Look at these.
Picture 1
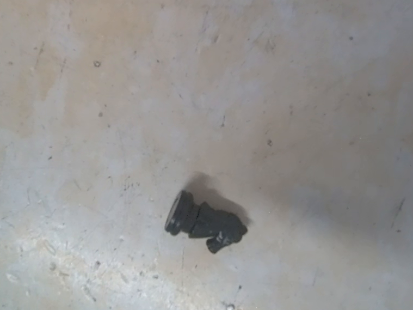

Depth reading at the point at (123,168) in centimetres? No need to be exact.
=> The point at (123,168) sits about 16cm away.
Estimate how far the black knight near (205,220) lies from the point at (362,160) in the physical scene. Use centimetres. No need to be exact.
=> Straight line: 7cm.
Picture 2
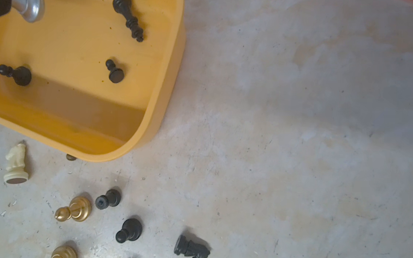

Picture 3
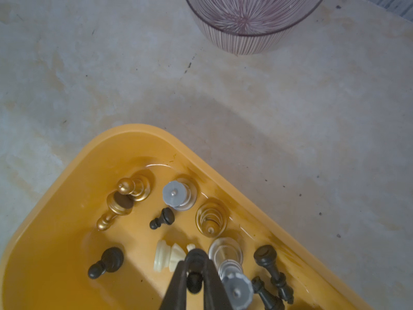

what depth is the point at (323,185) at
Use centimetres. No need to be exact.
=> Roughly 17cm from the viewpoint.
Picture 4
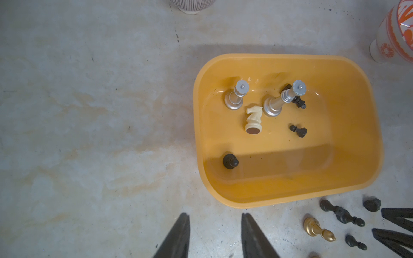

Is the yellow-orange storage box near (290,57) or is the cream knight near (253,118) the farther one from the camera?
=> The cream knight, I'd say.
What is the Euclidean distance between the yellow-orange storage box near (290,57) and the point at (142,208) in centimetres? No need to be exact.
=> Straight line: 26cm.
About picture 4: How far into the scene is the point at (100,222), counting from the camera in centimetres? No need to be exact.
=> Close to 18cm.
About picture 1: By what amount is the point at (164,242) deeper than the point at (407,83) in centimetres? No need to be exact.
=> That's about 2cm.
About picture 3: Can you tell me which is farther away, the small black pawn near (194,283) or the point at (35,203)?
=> I'd go with the point at (35,203).
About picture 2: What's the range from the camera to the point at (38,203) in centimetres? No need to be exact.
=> The point at (38,203) sits about 26cm away.
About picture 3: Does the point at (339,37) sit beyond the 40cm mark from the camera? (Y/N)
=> N
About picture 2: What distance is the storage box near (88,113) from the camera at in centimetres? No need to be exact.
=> I'd estimate 25cm.
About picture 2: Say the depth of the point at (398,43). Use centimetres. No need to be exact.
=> The camera is 23cm from the point at (398,43).
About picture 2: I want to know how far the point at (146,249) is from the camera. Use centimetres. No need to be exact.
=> Depth: 24cm.
